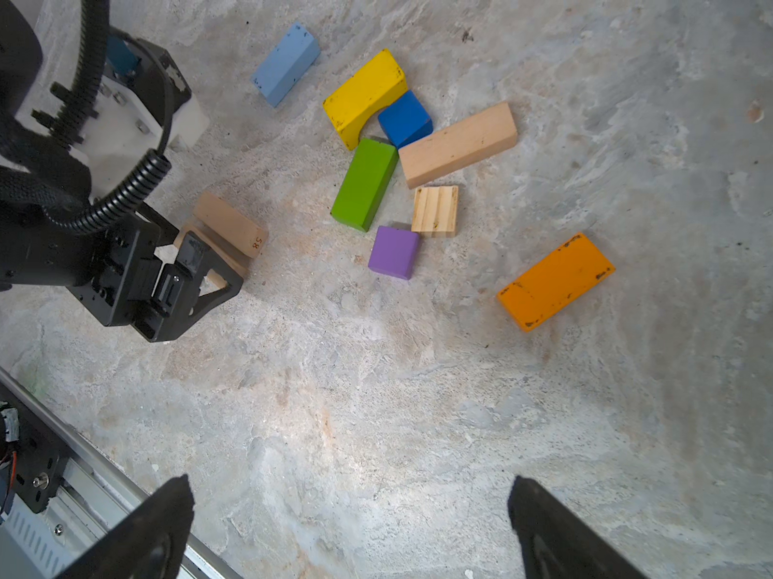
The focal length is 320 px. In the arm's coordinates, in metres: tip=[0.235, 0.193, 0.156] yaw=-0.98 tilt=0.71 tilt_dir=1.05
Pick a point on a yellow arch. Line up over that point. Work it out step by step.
Yellow arch: at (365, 98)
Going straight down, the gripper lands at: (418, 421)
Error right in the picture ≈ -0.024 m
Error up in the picture ≈ 0.216 m
Picture right, in the arm's axes = (cos(yaw), sin(yaw)) = (cos(-0.98), sin(-0.98)) = (0.557, -0.830)
Picture up, in the arm's axes = (-sin(yaw), cos(yaw)) = (0.830, 0.557)
Move = error right × picture right + error up × picture up = -0.024 × (0.557, -0.830) + 0.216 × (0.830, 0.557) = (0.166, 0.140) m
New position = tip + move = (0.235, 0.193) + (0.166, 0.140) = (0.401, 0.333) m
Length of the move = √(0.166² + 0.140²) = 0.217 m
Lined up before moving (within 0.02 m)? 0.217 ≥ 0.02, so no
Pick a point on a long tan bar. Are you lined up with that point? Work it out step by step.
Long tan bar: at (458, 144)
Going straight down, the gripper lands at: (418, 421)
Error right in the picture ≈ 0.038 m
Error up in the picture ≈ 0.177 m
Picture right, in the arm's axes = (cos(yaw), sin(yaw)) = (cos(-0.98), sin(-0.98)) = (0.557, -0.830)
Picture up, in the arm's axes = (-sin(yaw), cos(yaw)) = (0.830, 0.557)
Move = error right × picture right + error up × picture up = 0.038 × (0.557, -0.830) + 0.177 × (0.830, 0.557) = (0.168, 0.067) m
New position = tip + move = (0.235, 0.193) + (0.168, 0.067) = (0.403, 0.260) m
Length of the move = √(0.168² + 0.067²) = 0.181 m
Lined up (within 0.02 m)? 0.181 ≥ 0.02, so no
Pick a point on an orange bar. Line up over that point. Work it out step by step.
Orange bar: at (556, 280)
Going straight down, the gripper lands at: (418, 421)
Error right in the picture ≈ 0.088 m
Error up in the picture ≈ 0.083 m
Picture right, in the arm's axes = (cos(yaw), sin(yaw)) = (cos(-0.98), sin(-0.98)) = (0.557, -0.830)
Picture up, in the arm's axes = (-sin(yaw), cos(yaw)) = (0.830, 0.557)
Move = error right × picture right + error up × picture up = 0.088 × (0.557, -0.830) + 0.083 × (0.830, 0.557) = (0.118, -0.027) m
New position = tip + move = (0.235, 0.193) + (0.118, -0.027) = (0.353, 0.166) m
Length of the move = √(0.118² + (-0.027)²) = 0.121 m
Lined up before moving (within 0.02 m)? 0.121 ≥ 0.02, so no
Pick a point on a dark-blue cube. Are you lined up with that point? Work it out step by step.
Dark-blue cube: at (405, 119)
Going straight down, the gripper lands at: (418, 421)
Error right in the picture ≈ 0.002 m
Error up in the picture ≈ 0.202 m
Picture right, in the arm's axes = (cos(yaw), sin(yaw)) = (cos(-0.98), sin(-0.98)) = (0.557, -0.830)
Picture up, in the arm's axes = (-sin(yaw), cos(yaw)) = (0.830, 0.557)
Move = error right × picture right + error up × picture up = 0.002 × (0.557, -0.830) + 0.202 × (0.830, 0.557) = (0.169, 0.111) m
New position = tip + move = (0.235, 0.193) + (0.169, 0.111) = (0.404, 0.304) m
Length of the move = √(0.169² + 0.111²) = 0.202 m
Lined up (within 0.02 m)? 0.202 ≥ 0.02, so no
